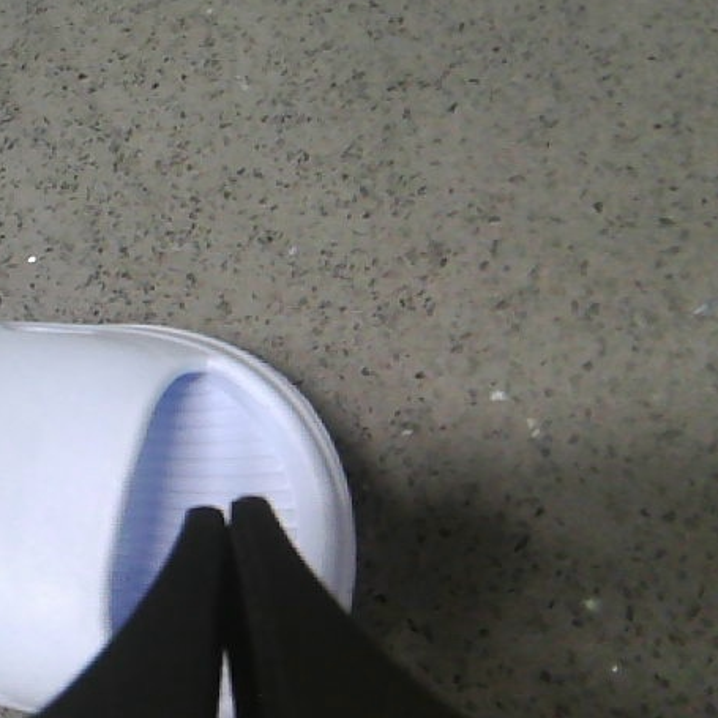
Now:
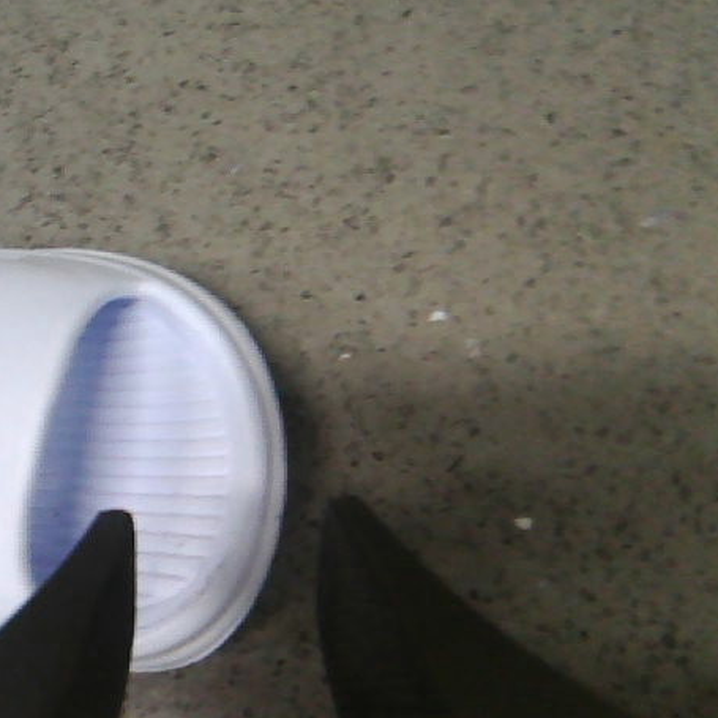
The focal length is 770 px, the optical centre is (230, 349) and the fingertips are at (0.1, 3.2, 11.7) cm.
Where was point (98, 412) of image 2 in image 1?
[168, 481]
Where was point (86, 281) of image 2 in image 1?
[157, 356]
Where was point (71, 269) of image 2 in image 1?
[142, 344]
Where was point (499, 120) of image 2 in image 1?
[548, 209]
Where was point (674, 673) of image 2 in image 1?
out of view
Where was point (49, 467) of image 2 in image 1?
[126, 534]
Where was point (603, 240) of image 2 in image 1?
[657, 326]
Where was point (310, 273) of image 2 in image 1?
[369, 351]
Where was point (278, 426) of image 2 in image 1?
[348, 500]
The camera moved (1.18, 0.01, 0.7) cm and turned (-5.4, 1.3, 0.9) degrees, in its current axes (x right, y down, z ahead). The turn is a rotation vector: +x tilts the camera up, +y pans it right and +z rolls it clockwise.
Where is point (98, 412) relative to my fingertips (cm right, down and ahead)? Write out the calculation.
Same point in image 1: (168, 481)
Lens distortion: small
Corrected for the turn = (168, 481) rotated by (5.4, -1.3, -0.9) degrees = (153, 409)
Parallax in x = 153 − 98 = 55 px
Pixels from centre = 153 − 230 = -77 px
Depth = (focal length × move right − pixels from centre × move ahead) / parallax = (770 × 1.18 − (-77) × 0.7) / 55 = (908.6 − (-53.9)) / 55 = 962.5 / 55 = 17.5 cm
Right of the camera = (x − centre x) × depth / focal length = (98 − 230) × 17.5 / 770 = -3.0 cm
Down from the camera = (y − centre y) × depth / focal length = (412 − 349) × 17.5 / 770 = 1.4 cm
Offset = (right, down, depth) − fingertips = (-3.0, 1.4, 17.5) − (0.1, 3.2, 11.7) = (-3.1, -1.8, 5.8) cm
Between the fingers? no
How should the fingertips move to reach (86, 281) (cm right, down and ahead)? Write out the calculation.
Same point in image 1: (157, 356)
Lens distortion: small
Corrected for the turn = (157, 356) rotated by (5.4, -1.3, -0.9) degrees = (139, 284)
Parallax in x = 139 − 86 = 53 px
Pixels from centre = 139 − 230 = -91 px
Depth = (focal length × move right − pixels from centre × move ahead) / parallax = (770 × 1.18 − (-91) × 0.7) / 53 = (908.6 − (-63.7)) / 53 = 972.3 / 53 = 18.3 cm
Right of the camera = (x − centre x) × depth / focal length = (86 − 230) × 18.3 / 770 = -3.4 cm
Down from the camera = (y − centre y) × depth / focal length = (281 − 349) × 18.3 / 770 = -1.6 cm
Offset = (right, down, depth) − fingertips = (-3.4, -1.6, 18.3) − (0.1, 3.2, 11.7) = (-3.5, -4.8, 6.6) cm
Between the fingers? no
